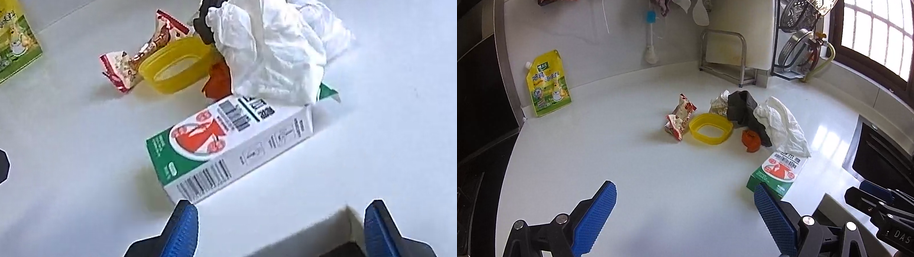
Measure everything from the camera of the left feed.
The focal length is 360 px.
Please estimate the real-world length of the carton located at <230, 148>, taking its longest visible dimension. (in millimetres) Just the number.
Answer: 89
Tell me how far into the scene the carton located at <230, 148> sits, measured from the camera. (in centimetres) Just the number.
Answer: 20.8
